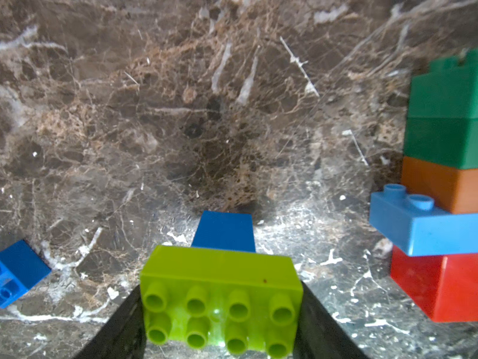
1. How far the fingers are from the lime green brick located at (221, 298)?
1.8cm
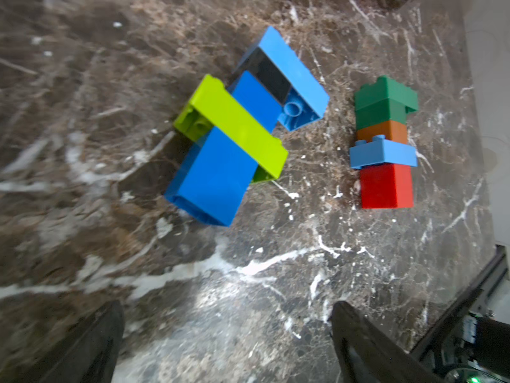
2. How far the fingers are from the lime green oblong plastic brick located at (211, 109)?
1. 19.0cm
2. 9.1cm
2
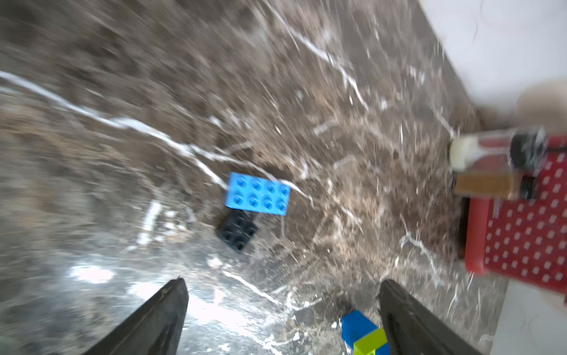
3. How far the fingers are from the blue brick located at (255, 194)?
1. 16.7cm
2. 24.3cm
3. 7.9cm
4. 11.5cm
4
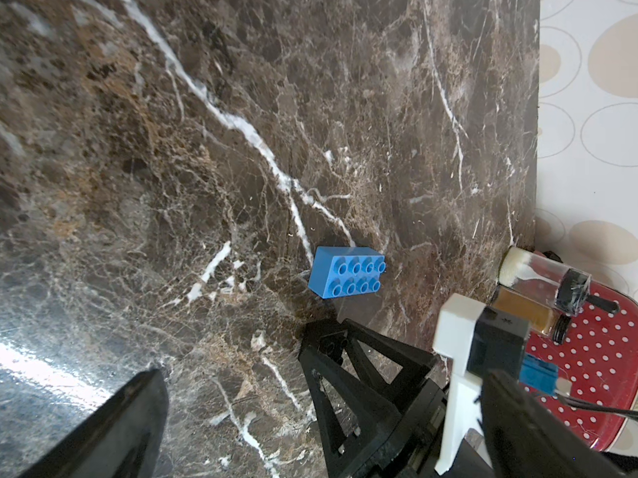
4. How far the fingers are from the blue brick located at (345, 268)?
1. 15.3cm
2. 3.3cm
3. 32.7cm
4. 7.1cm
1
